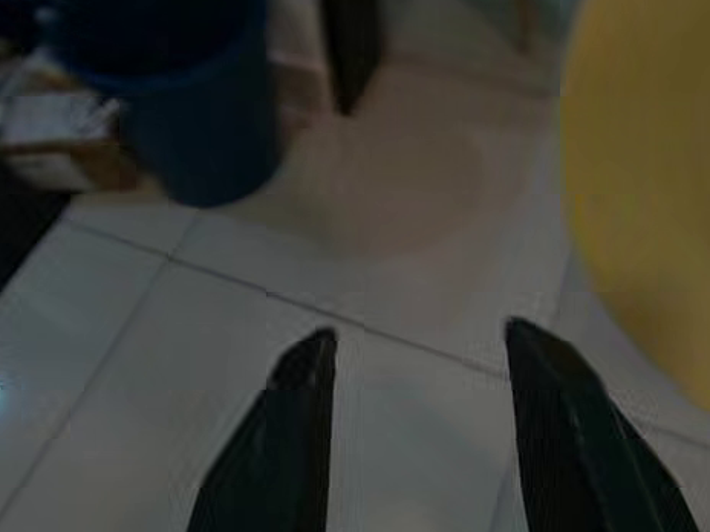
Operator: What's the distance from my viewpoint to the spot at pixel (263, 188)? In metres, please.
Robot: 0.981 metres
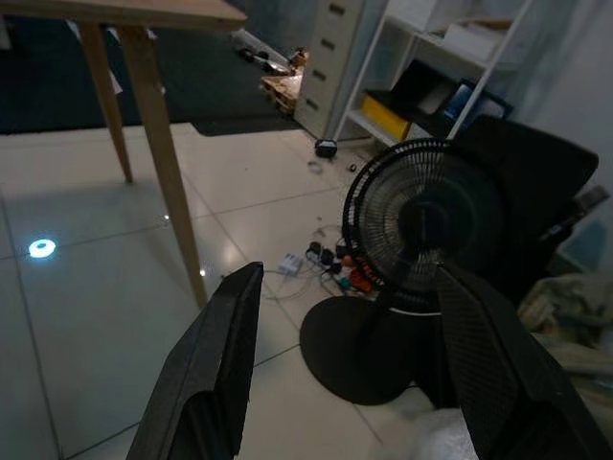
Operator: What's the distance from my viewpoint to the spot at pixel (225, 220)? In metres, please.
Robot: 1.299 metres
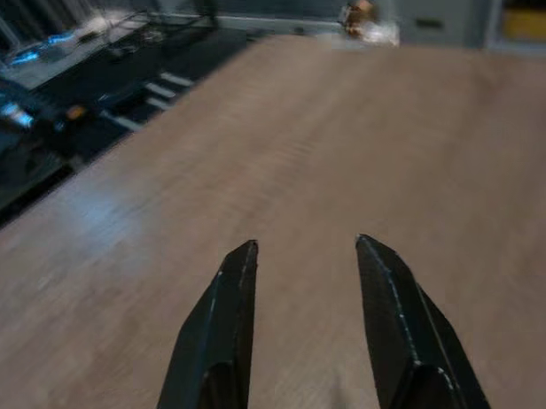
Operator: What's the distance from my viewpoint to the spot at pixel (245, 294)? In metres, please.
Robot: 0.080 metres
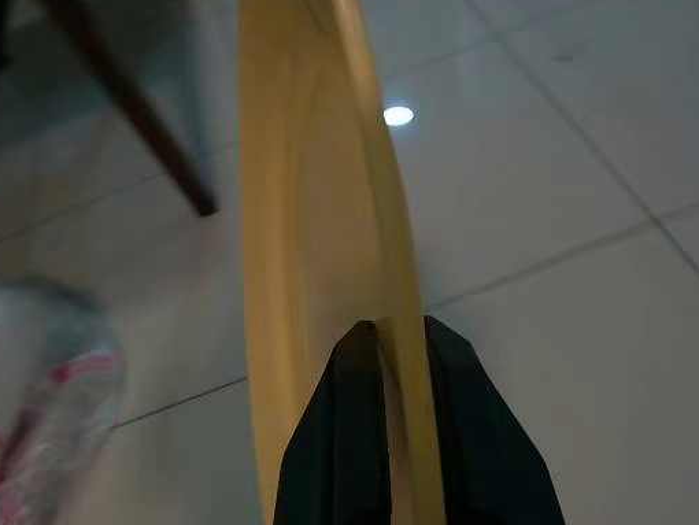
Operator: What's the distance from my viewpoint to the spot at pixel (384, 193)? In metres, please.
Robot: 0.069 metres
